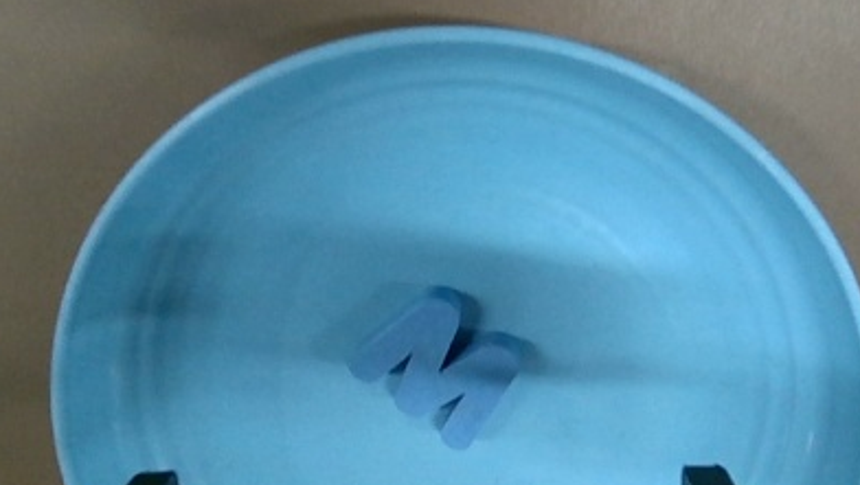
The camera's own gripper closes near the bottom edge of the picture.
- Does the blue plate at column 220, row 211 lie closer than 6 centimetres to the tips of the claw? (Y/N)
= N
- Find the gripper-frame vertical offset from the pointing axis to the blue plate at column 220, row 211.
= up by 4.4 centimetres
